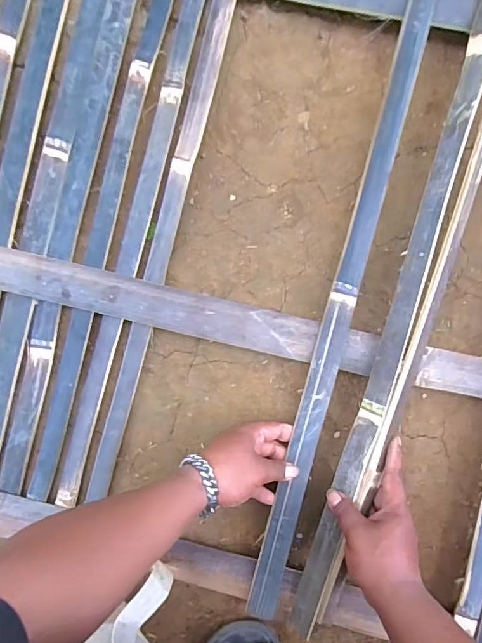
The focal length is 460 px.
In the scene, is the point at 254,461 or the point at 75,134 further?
the point at 75,134

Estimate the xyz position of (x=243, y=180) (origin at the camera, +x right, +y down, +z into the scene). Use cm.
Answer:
(0.6, -16.3, 60.6)

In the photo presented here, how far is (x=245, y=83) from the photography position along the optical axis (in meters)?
0.628

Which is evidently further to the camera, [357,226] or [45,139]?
[45,139]

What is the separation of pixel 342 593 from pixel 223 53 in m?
0.646

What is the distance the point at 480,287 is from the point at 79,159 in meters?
0.500

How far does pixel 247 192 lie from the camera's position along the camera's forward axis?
60.2 centimetres

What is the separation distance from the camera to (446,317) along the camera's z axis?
54.4 cm

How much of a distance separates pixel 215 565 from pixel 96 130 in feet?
1.750

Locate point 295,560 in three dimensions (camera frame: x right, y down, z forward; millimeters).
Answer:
(66, 288, 510)

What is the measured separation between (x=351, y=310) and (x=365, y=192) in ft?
0.432

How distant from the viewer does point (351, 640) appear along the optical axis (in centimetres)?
48.5

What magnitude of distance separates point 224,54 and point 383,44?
192mm

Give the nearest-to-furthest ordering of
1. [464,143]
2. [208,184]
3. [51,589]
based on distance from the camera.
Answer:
[51,589] < [464,143] < [208,184]

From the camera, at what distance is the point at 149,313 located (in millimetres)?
552

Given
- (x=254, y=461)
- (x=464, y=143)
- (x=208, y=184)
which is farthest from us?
(x=208, y=184)

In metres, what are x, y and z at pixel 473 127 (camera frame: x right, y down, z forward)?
(0.253, -0.201, 0.535)

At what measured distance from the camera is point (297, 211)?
1.935 feet

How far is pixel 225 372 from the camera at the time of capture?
1.823ft

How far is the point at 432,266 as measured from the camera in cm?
50.7

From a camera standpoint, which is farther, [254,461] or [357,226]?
[357,226]

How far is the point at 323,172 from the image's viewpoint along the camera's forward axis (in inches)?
23.49

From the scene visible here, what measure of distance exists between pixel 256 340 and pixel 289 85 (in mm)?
322
